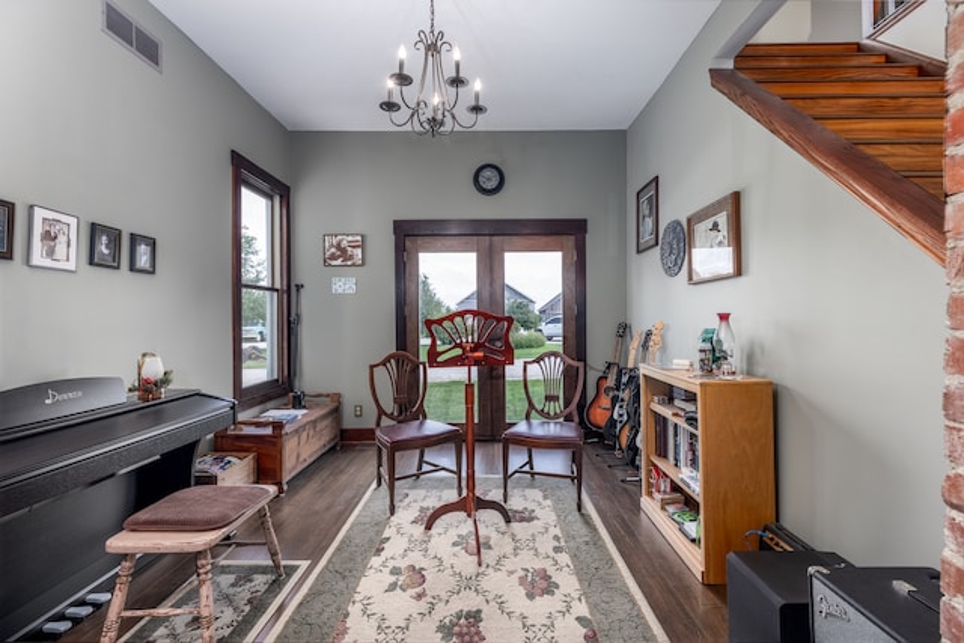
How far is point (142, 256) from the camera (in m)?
2.604
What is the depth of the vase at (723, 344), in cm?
225.6
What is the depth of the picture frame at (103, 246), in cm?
232.0
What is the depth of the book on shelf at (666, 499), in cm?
261.9
